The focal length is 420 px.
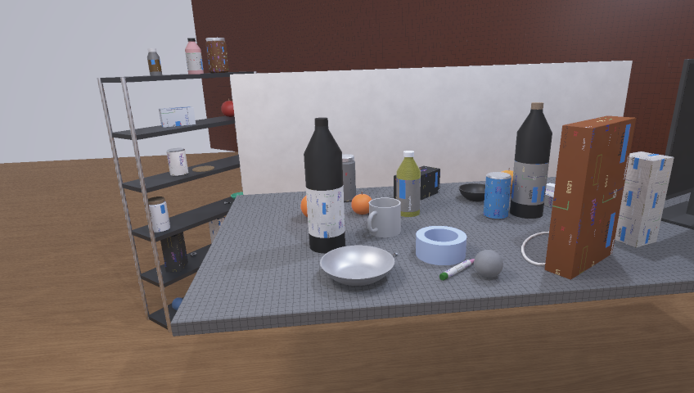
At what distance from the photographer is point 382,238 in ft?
3.479

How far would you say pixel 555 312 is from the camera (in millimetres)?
1838

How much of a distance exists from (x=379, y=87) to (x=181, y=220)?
103.9 cm

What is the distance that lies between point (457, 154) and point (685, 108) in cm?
83.3

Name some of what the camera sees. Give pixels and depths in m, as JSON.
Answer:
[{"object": "ball", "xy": [488, 264], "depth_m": 0.825}, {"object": "bottle", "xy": [408, 186], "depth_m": 1.174}]

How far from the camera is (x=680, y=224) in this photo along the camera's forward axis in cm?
107.4

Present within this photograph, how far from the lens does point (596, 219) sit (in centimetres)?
84.1

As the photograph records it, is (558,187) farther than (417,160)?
No

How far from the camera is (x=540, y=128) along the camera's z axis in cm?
109.1

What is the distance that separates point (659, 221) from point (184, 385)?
60.22 inches

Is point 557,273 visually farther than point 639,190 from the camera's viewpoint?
No

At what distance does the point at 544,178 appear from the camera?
113.1 centimetres

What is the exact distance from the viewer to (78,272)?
2353 millimetres

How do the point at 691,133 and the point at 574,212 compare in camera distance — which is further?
the point at 691,133

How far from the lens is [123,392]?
146.1cm

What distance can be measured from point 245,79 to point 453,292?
111.8cm

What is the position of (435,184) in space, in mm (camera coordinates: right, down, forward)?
(295, -39, 1388)

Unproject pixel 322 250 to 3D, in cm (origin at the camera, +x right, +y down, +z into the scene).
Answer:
(-5.9, 12.7, 98.6)
